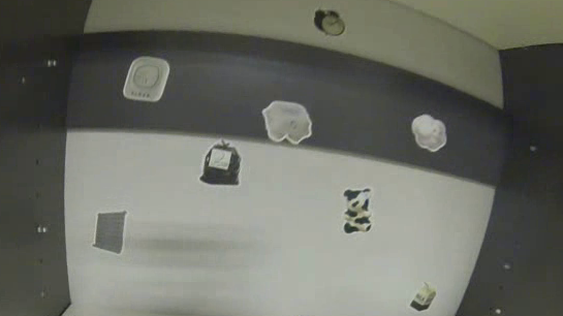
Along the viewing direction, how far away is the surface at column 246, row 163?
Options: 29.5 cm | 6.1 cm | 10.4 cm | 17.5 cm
29.5 cm
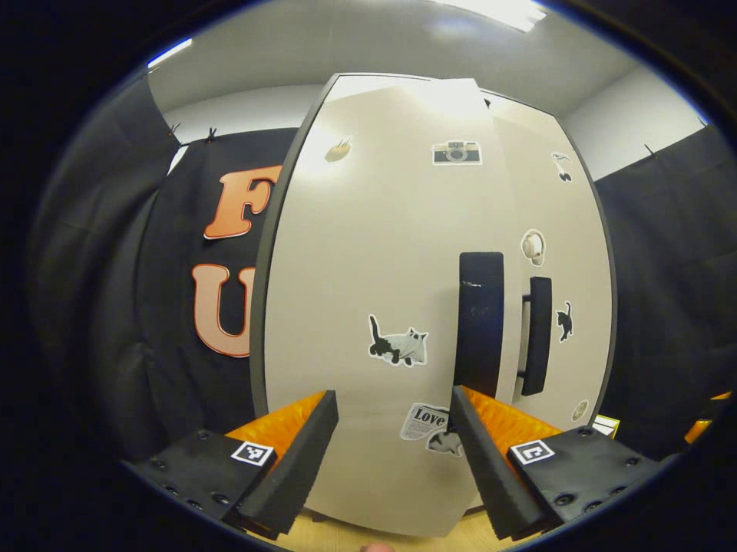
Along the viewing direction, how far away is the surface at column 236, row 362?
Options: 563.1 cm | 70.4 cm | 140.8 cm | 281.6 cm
70.4 cm
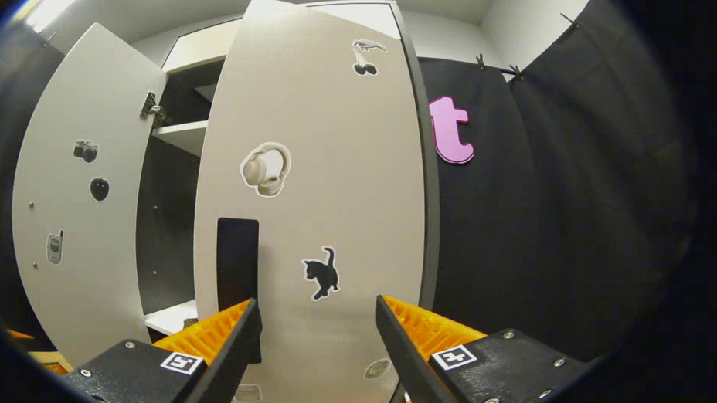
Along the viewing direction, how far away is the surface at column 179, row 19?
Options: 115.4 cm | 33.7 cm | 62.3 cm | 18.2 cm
115.4 cm
